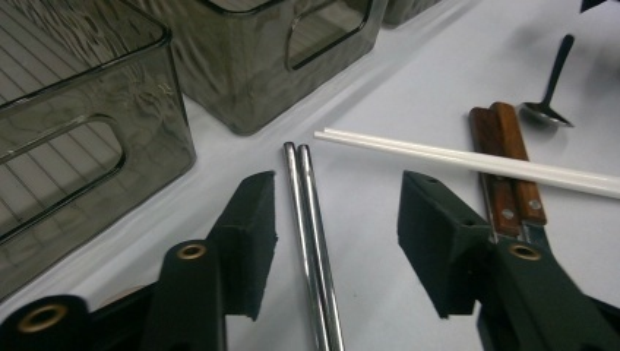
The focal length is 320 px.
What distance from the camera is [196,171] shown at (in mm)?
177

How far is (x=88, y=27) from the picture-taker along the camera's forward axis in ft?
0.553

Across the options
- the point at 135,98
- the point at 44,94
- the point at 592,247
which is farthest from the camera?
the point at 592,247

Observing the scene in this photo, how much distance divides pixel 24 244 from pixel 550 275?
16.7 centimetres

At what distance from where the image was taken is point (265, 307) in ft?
0.463

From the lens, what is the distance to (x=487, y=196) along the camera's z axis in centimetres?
18.4

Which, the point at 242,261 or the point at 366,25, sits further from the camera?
the point at 366,25

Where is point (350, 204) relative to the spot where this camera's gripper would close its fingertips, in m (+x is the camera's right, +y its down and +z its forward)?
(0.013, 0.008, 0.064)

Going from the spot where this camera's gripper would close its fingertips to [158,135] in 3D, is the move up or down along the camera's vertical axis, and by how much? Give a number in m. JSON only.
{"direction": "up", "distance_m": 0.026}

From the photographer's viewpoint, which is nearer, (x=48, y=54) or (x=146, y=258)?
(x=146, y=258)

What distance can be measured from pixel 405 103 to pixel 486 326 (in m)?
0.189

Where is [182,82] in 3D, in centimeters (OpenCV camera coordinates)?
(-8.1, -5.9, 19.9)

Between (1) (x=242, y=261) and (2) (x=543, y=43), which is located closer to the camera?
(1) (x=242, y=261)

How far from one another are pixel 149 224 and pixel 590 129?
31.1 cm

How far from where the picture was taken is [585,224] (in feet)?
0.620

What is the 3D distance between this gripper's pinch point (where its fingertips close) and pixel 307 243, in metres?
0.055

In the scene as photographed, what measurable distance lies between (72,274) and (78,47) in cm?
14.6

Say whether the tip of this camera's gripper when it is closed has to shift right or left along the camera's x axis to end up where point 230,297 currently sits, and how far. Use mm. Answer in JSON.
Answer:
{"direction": "left", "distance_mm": 28}

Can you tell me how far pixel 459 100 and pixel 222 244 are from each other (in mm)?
229

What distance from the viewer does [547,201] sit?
19.6cm

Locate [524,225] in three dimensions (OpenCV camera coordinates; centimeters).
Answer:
(11.9, 2.8, 17.5)

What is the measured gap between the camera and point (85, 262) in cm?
14.3

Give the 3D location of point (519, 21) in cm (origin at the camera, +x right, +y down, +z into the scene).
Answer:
(22.0, -16.2, 33.0)

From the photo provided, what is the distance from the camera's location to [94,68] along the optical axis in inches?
4.11

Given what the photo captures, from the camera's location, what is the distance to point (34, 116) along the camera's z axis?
0.318 feet

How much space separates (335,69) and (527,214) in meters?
0.153

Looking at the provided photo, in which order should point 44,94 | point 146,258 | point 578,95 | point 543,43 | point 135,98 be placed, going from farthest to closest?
point 543,43
point 578,95
point 146,258
point 135,98
point 44,94
